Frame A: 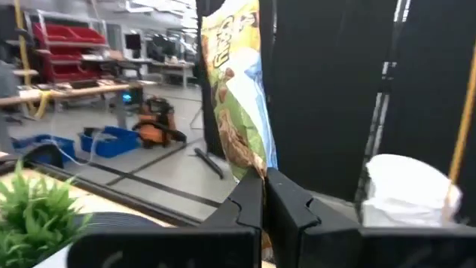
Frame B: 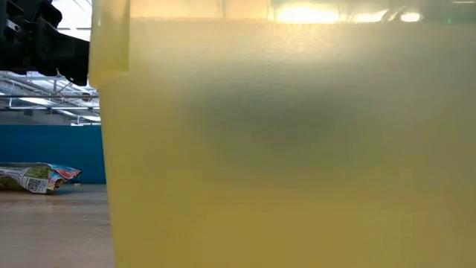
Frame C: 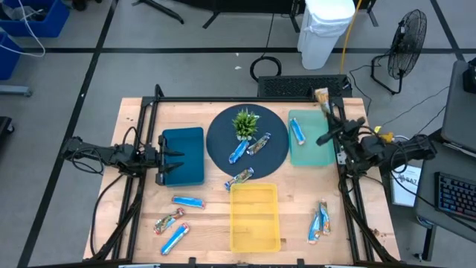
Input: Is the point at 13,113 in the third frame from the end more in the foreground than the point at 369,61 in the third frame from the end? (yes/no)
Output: no
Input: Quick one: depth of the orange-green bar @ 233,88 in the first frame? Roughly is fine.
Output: 0.1 m
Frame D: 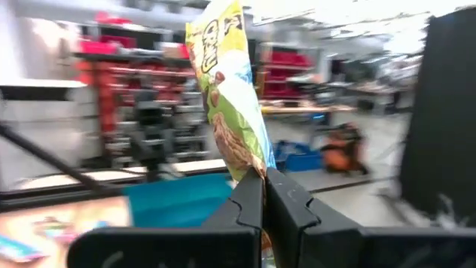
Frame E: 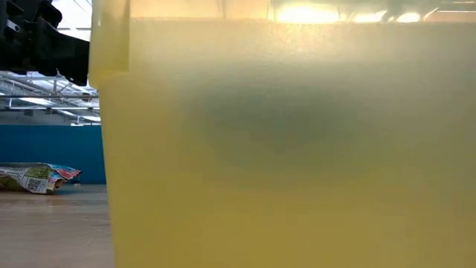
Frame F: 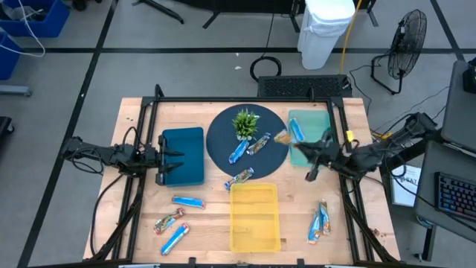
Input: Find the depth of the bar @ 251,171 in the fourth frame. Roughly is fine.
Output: 0.1 m
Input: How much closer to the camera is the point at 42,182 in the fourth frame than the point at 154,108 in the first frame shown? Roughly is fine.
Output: 2.2 m
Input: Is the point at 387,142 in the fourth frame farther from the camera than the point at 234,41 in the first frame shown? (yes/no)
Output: yes
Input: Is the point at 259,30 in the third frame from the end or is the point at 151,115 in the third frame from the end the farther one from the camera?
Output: the point at 259,30 in the third frame from the end
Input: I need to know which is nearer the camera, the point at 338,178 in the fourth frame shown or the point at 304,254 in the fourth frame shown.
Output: the point at 304,254 in the fourth frame shown
